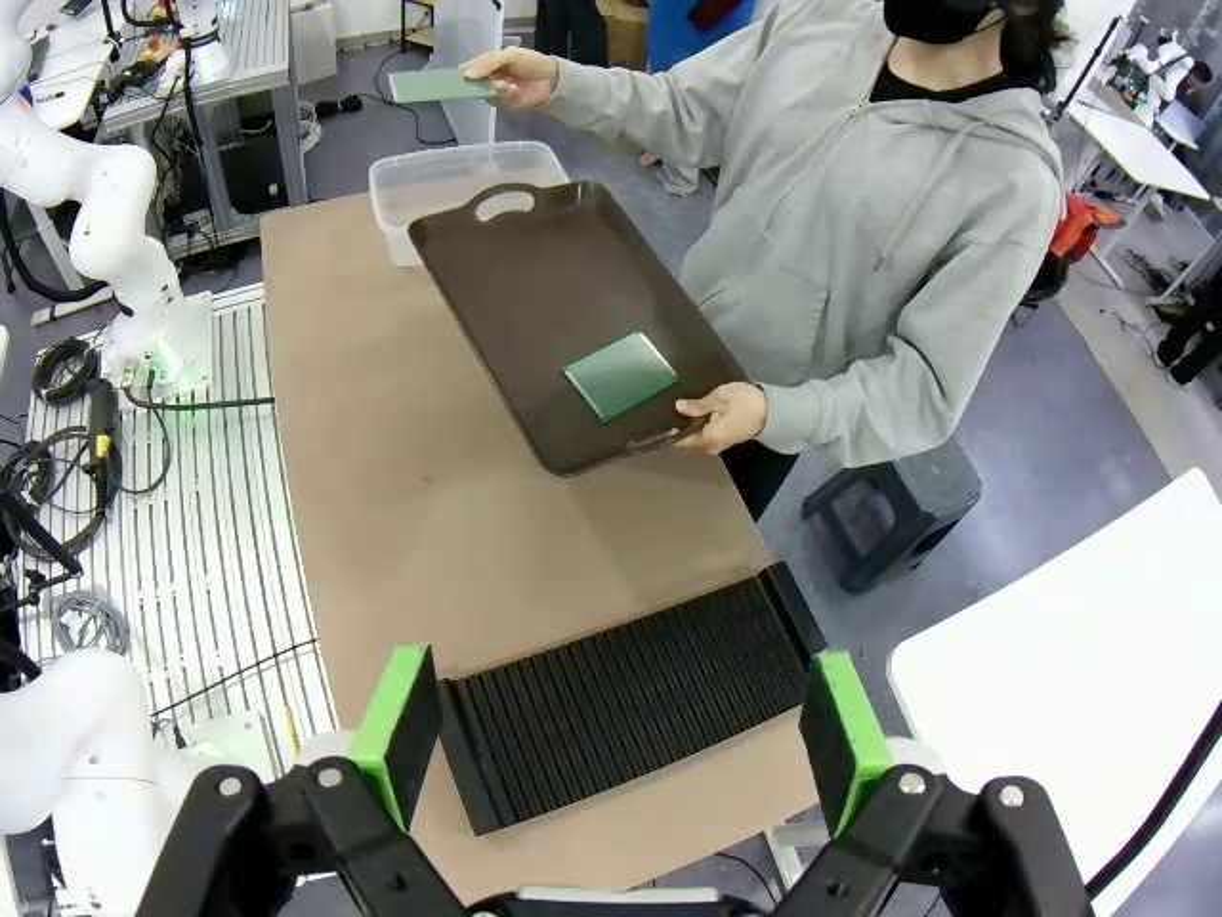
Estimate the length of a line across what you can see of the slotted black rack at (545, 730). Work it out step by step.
Actual span ~ 17.6 cm
Edge pixels: (610, 628), (659, 767)
Span in the image = sqrt((659 - 610)**2 + (767 - 628)**2) = 147 px
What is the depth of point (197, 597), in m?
0.876
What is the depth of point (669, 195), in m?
2.611
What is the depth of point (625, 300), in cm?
86.1
